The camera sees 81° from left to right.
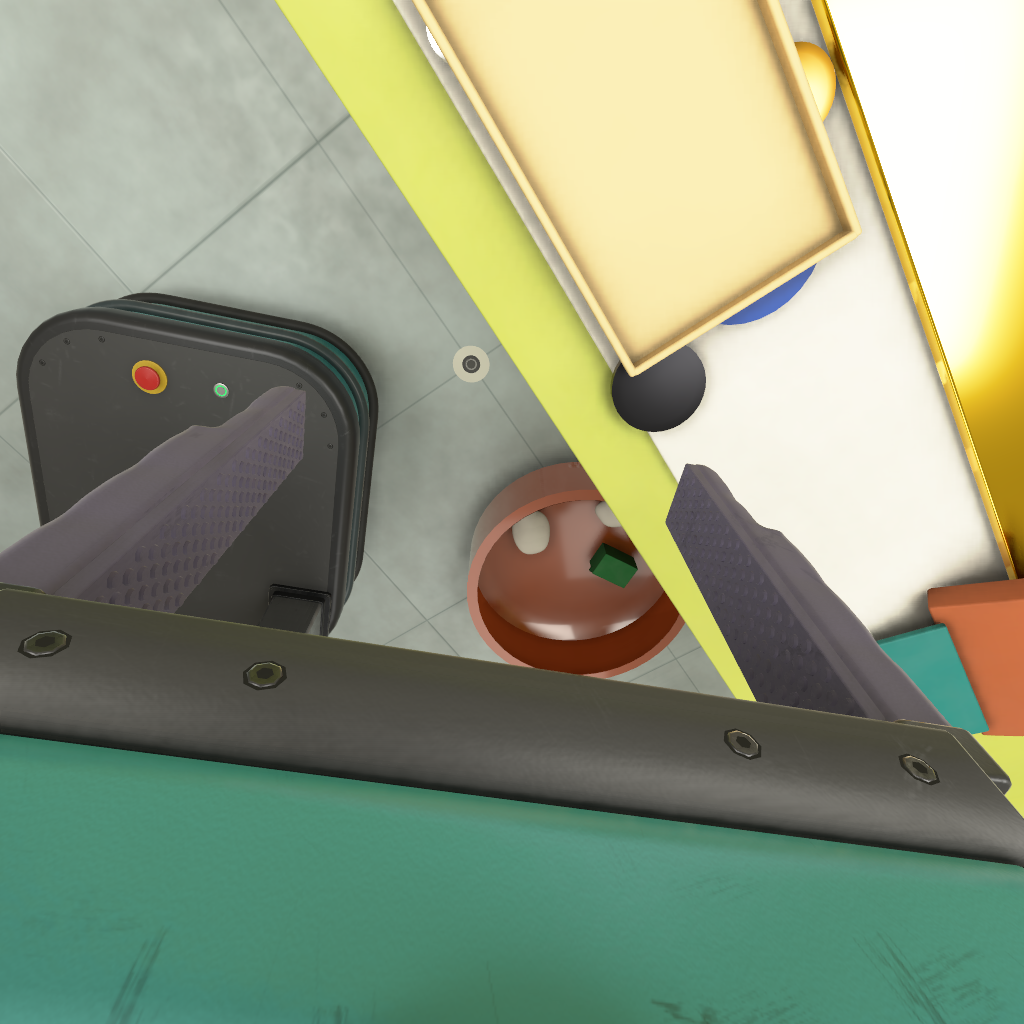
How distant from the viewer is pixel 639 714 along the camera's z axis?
76 millimetres

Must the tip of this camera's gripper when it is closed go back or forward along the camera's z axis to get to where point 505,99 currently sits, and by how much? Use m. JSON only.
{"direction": "forward", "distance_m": 0.104}

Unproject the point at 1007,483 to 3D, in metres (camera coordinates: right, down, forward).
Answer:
(0.339, -0.020, 0.413)

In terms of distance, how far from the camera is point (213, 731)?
62 millimetres

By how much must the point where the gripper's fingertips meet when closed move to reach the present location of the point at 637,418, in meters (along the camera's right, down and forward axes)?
(0.088, -0.043, 0.186)

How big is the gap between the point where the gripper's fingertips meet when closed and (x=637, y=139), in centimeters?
22.4

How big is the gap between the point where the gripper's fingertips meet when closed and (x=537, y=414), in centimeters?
97.0

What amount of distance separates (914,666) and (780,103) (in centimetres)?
41.2

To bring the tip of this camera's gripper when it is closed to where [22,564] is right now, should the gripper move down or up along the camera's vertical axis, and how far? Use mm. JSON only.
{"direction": "down", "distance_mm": 26}

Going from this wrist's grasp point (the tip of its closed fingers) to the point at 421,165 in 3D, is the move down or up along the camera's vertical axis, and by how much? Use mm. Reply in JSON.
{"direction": "up", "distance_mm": 177}

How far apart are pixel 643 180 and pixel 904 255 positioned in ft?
0.529

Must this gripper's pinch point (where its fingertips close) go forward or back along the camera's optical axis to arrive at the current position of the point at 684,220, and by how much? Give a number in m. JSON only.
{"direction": "forward", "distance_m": 0.130}

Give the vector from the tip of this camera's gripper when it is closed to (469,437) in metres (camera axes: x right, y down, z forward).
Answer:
(-0.077, -0.128, 0.973)

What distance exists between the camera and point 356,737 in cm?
6.5

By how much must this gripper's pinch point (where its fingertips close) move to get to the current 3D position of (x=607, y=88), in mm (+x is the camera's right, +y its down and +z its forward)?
(55, -200, 102)

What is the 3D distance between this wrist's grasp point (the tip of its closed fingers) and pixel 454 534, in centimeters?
107.8

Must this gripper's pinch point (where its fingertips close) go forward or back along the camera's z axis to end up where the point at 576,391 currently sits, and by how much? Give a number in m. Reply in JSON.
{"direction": "forward", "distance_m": 0.190}

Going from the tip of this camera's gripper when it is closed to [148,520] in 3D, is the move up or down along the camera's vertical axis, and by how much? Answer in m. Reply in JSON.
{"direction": "down", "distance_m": 0.020}

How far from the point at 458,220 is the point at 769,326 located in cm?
20.1

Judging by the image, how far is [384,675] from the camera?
7.3cm
